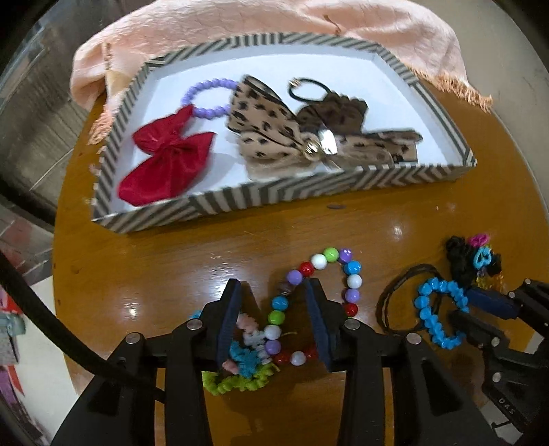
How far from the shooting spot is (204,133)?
0.130 metres

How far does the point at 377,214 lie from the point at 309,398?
141 mm

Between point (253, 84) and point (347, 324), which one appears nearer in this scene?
point (347, 324)

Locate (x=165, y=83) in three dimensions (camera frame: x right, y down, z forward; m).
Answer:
(-0.141, -0.189, 0.195)

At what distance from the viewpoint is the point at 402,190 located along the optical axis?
0.153 metres

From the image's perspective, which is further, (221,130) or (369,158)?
(221,130)

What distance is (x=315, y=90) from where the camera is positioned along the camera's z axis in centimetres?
18.6

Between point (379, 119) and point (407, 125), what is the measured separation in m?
0.038

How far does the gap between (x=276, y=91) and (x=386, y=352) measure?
0.750 feet

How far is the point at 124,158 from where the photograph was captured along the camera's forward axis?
0.483 feet

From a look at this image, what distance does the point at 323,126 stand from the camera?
0.472 ft

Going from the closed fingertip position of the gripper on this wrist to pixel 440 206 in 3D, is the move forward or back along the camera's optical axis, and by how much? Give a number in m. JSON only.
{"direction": "forward", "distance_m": 0.019}

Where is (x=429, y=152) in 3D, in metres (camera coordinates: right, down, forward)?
(0.163, -0.083, 0.168)

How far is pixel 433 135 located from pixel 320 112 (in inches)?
5.93

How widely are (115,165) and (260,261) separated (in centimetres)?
14.6

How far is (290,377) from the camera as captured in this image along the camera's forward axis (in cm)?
11.1

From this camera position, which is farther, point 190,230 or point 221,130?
point 221,130

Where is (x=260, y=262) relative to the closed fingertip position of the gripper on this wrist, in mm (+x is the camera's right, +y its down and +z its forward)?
(-9, -14, 5)

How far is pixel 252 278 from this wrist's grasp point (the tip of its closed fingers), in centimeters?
1.5

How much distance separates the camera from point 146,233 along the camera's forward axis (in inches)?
5.61

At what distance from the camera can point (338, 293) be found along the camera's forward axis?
5.06 inches

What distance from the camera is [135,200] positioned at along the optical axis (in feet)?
0.380

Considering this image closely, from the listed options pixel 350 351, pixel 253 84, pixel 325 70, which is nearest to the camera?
pixel 350 351

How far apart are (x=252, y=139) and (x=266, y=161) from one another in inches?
0.78

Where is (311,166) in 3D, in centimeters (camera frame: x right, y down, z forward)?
(2.6, -4.7, 14.9)

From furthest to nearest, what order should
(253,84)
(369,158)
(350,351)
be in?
(369,158) > (253,84) > (350,351)

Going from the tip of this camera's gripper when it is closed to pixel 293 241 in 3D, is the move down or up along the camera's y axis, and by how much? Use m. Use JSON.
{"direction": "up", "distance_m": 0.028}
